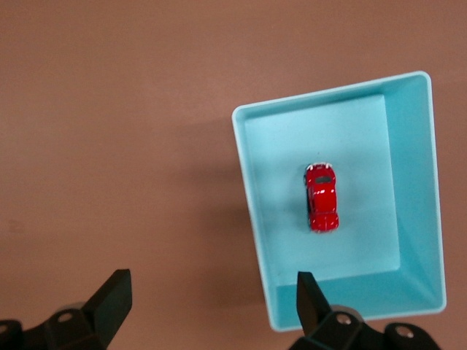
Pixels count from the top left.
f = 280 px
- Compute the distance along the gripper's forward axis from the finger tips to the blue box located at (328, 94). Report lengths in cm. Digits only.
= 21.0
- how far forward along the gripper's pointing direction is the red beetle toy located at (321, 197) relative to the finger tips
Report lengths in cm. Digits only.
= 26.0
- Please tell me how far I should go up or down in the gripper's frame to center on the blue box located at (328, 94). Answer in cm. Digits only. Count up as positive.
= 14.0
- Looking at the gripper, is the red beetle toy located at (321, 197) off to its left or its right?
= right
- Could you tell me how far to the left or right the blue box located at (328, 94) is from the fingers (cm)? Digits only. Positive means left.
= -13.1
